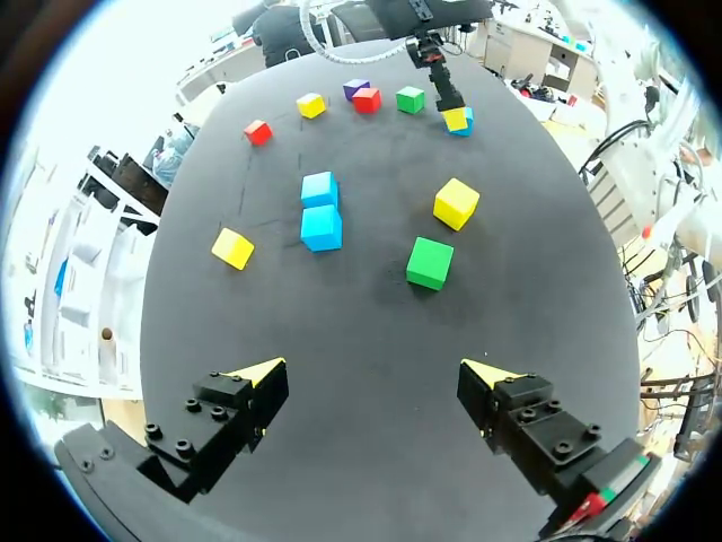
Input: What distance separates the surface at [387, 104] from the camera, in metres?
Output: 0.293
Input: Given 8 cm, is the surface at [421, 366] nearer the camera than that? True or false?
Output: False
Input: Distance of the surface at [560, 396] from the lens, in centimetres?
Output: 14.6
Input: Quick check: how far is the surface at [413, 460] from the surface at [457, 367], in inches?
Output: 3.5
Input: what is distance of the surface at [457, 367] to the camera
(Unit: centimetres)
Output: 17.4
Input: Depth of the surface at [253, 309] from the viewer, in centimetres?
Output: 21.4
